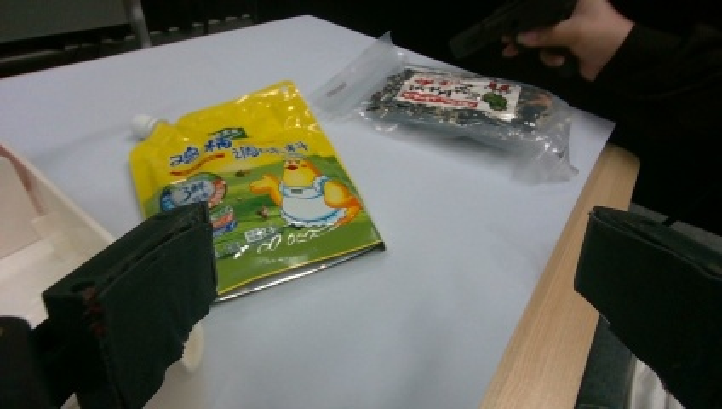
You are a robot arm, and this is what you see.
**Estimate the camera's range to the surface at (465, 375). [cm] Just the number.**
19.2

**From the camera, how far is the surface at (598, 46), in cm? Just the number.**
40.4

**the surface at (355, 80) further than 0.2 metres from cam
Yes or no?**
Yes.

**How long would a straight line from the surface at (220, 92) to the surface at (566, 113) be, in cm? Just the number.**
35.5

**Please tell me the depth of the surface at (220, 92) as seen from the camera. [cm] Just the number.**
38.8

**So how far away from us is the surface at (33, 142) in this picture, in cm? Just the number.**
29.2

